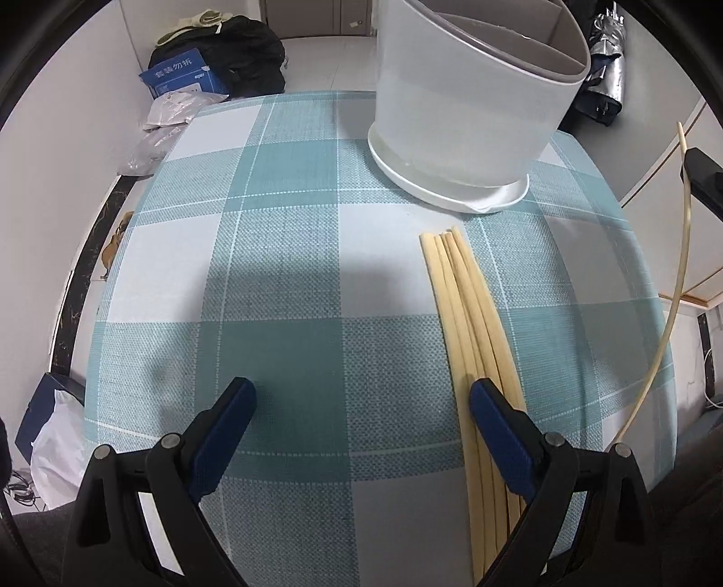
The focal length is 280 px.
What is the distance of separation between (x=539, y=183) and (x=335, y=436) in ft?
0.758

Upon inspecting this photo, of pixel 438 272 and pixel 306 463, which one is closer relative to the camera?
pixel 306 463

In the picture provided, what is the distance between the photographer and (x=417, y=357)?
12.4cm

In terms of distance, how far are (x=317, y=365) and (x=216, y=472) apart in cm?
6.4

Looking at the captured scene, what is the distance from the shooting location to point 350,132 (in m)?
0.185

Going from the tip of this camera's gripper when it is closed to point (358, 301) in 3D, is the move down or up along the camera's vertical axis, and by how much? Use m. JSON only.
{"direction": "up", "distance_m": 0.038}

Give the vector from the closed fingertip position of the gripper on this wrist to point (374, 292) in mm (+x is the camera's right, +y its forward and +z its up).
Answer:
(7, 4, 42)

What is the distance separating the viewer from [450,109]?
0.307 feet

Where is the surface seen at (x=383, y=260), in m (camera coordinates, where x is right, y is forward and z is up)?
(0.012, 0.142, 0.025)

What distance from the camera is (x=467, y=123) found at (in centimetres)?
9.7

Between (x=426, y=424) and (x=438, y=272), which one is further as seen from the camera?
(x=438, y=272)

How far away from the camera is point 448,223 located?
153mm

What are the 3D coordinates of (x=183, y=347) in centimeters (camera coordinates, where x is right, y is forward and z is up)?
(-8.9, 11.8, -2.0)

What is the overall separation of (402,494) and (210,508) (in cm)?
8.9

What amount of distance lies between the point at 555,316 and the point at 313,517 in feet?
0.536

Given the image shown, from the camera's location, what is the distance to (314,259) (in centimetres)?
14.0

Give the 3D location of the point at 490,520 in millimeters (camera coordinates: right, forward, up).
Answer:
(61, 92, -100)

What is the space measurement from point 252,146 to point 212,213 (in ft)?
0.228

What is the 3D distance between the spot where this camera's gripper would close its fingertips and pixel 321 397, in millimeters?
23

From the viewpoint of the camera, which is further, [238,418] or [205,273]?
[205,273]

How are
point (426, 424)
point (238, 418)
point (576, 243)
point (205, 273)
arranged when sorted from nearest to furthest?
point (238, 418) < point (426, 424) < point (205, 273) < point (576, 243)

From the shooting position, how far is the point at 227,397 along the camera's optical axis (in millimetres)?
92

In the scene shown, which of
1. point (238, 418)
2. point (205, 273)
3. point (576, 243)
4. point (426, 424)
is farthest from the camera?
point (576, 243)

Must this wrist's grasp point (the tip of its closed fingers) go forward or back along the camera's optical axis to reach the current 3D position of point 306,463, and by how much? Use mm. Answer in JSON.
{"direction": "back", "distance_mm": 27}

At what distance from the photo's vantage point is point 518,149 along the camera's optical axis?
0.349 feet

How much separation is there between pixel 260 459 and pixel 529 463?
103 millimetres

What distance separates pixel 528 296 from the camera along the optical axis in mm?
137
